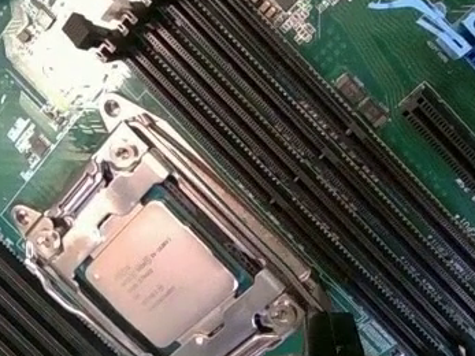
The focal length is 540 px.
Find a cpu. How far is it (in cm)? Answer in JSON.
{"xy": [156, 264], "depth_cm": 17.2}
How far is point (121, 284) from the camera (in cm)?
17.8
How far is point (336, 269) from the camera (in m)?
0.162
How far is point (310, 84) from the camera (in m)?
0.146
